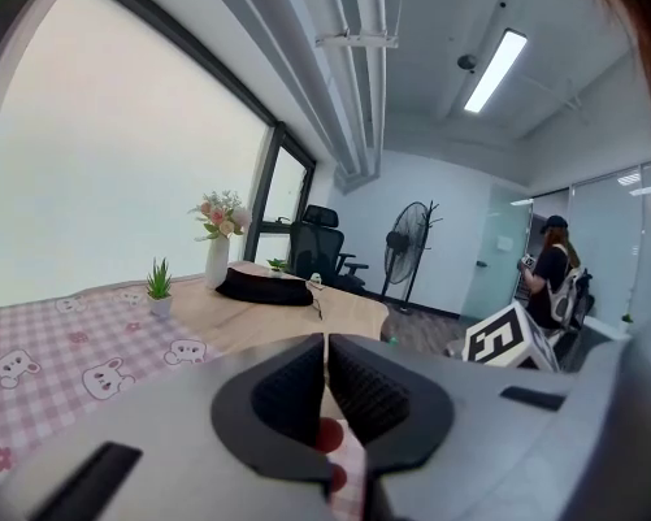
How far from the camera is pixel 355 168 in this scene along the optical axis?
284.9 cm

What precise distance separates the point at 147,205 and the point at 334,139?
187.3 centimetres

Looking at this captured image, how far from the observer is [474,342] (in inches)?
6.06

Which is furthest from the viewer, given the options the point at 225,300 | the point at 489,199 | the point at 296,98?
the point at 489,199

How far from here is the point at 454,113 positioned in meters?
2.464

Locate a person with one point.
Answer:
(551, 269)

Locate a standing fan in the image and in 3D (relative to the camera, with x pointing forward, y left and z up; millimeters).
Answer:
[407,247], at (1744, -762, 112)

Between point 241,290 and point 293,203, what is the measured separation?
5.573 feet

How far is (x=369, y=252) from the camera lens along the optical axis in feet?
10.156

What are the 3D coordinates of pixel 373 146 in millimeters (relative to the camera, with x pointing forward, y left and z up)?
(1982, -558, 1304)

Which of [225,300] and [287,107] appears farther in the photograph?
[287,107]

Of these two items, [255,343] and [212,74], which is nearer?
[255,343]

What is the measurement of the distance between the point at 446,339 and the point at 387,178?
2.514 metres

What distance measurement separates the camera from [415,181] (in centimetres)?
282.4

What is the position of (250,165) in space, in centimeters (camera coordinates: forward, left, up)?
(134.2, 58.4, 72.1)

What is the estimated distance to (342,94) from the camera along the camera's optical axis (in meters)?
1.121

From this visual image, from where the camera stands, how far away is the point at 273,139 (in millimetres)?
1389

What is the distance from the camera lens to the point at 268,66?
0.708 meters

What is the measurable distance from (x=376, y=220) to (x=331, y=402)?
2.959 m
